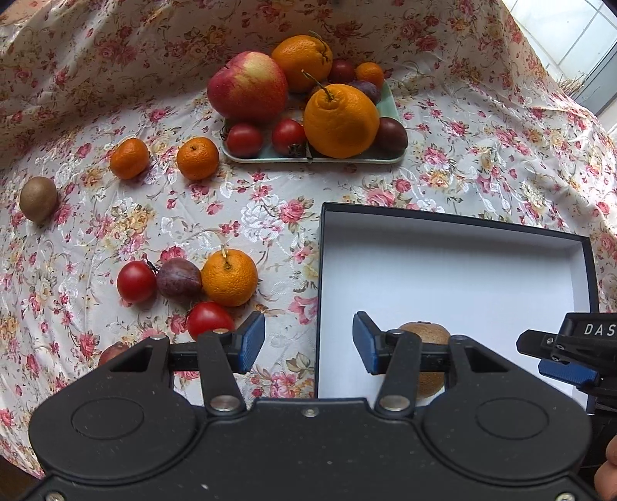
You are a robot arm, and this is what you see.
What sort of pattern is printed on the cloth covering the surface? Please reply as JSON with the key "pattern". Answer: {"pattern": "floral"}
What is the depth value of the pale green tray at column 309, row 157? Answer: 25.0 centimeters
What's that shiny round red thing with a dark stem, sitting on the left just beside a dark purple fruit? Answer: A tomato
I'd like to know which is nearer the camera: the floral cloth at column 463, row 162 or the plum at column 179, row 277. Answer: The plum
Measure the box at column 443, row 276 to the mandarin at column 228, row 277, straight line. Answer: 17.9 centimeters
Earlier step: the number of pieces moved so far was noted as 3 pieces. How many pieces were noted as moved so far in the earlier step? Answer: 3 pieces
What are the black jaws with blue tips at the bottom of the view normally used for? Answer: They are used for grasping and picking up objects.
